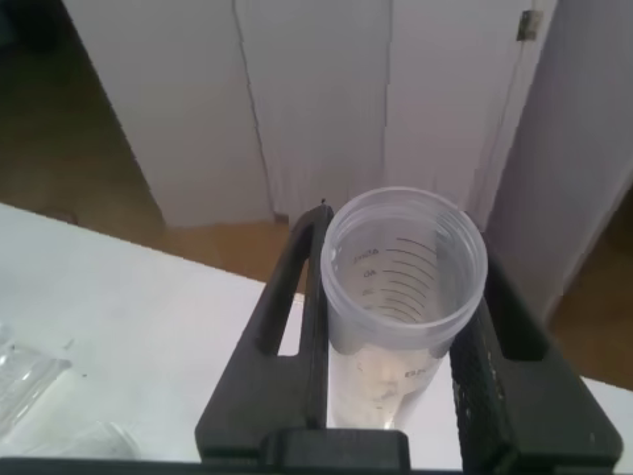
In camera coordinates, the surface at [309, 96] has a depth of 1185 millimetres.
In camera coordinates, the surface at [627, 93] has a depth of 739 millimetres.
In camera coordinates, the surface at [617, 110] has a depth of 766 millimetres.
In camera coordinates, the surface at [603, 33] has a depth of 735 millimetres.
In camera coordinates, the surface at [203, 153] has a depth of 1412 millimetres.
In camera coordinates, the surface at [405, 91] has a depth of 999 millimetres.
